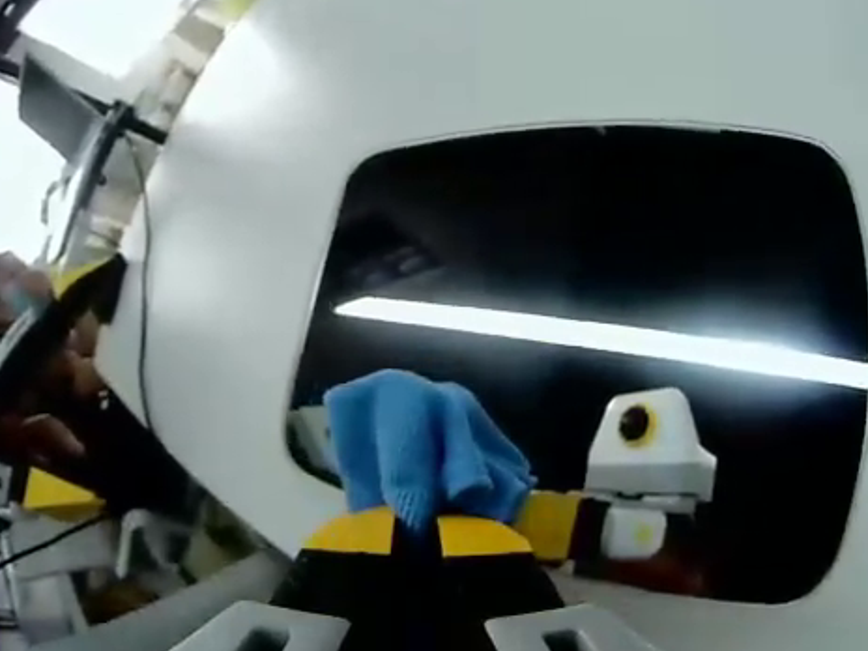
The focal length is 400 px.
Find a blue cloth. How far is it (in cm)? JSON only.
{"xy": [419, 449], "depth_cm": 10.8}
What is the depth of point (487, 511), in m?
0.102
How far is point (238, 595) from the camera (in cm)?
14.9
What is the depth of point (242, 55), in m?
0.410
